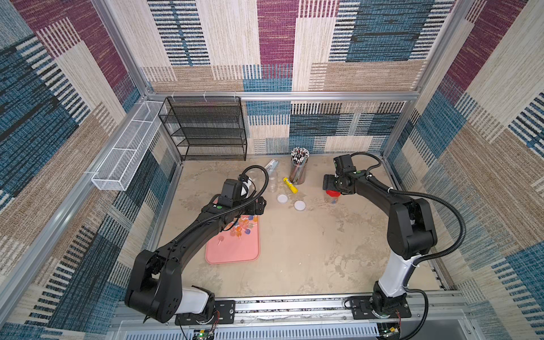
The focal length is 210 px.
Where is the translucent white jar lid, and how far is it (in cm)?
(282, 199), 104.6 cm
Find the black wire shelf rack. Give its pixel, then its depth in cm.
(202, 128), 112.6 cm
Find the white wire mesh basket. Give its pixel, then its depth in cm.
(114, 173), 71.2 cm
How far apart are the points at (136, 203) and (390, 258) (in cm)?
94.7
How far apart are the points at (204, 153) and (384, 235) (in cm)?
101.1
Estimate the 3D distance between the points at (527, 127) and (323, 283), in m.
0.755
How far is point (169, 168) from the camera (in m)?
1.181
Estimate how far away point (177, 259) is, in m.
0.447
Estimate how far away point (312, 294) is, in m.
0.793
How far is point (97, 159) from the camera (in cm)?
68.5
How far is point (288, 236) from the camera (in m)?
0.930
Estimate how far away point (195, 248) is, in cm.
50.9
